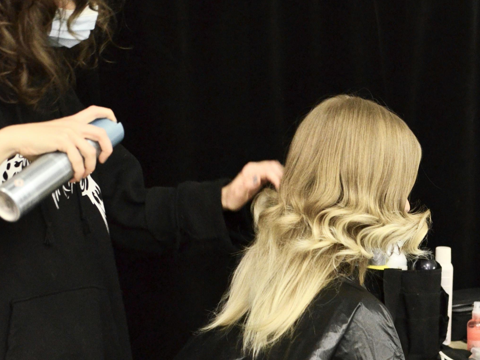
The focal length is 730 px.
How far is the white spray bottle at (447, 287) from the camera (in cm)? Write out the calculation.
Edge pixels: (440, 246), (449, 344)
Actual size ≈ 26.3 cm
Apparent size = √((449 − 440)² + (344 − 246)²) = 98 px
Distance = focal length × actual size ÷ apparent size = 730 × 26.3 ÷ 98 = 195.9 cm
